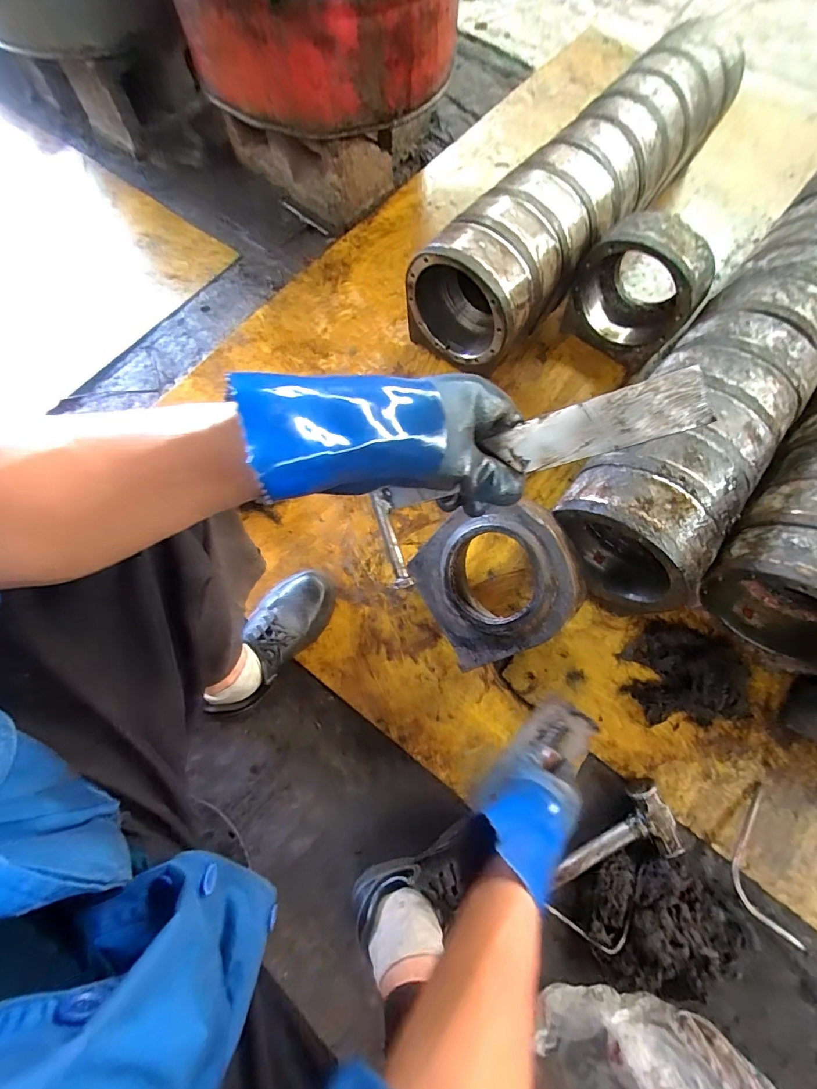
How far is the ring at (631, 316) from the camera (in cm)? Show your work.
Endpoints: (685, 223), (592, 346)
True size ≈ 30.1 cm
Size in pixels = sqrt((685 - 592)^2 + (346 - 223)^2) = 154 px
Focal length ≈ 430 px
Depth = focal length * true size / size in pixels = 430 * 30.1 / 154 = 84.0 cm
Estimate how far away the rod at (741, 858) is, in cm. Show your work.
Endpoints: (758, 783), (802, 951)
True size ≈ 26.1 cm
Size in pixels = sqrt((802 - 758)^2 + (951 - 783)^2) = 174 px
Depth = focal length * true size / size in pixels = 430 * 26.1 / 174 = 64.5 cm
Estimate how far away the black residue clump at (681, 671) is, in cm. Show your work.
Endpoints: (620, 690), (748, 690)
True size ≈ 21.6 cm
Size in pixels = 748 - 620 = 128 px
Depth = focal length * true size / size in pixels = 430 * 21.6 / 128 = 72.6 cm
